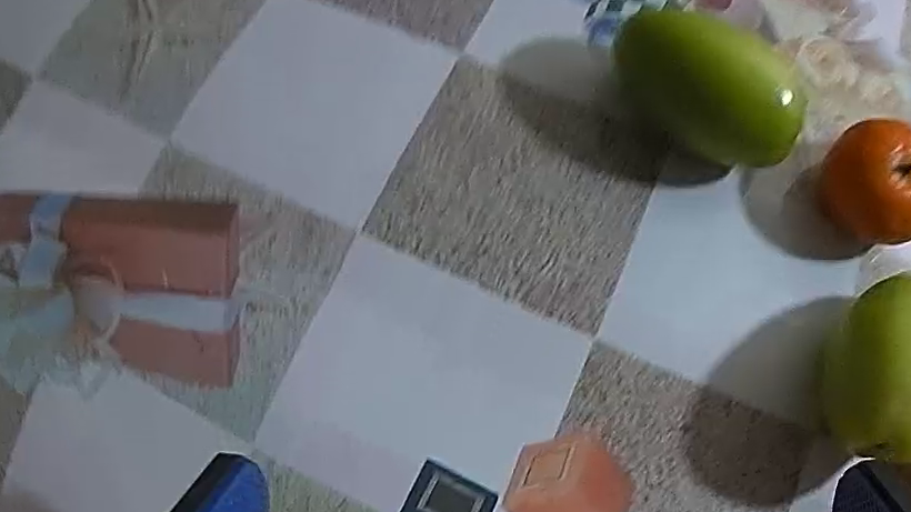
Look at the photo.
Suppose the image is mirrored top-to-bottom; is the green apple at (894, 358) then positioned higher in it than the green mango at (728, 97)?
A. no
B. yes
B

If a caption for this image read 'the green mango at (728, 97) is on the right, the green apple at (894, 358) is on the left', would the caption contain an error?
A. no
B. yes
B

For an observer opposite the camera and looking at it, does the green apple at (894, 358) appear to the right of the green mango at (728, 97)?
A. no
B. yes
A

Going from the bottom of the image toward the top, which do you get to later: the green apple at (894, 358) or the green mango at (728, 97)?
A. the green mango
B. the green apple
A

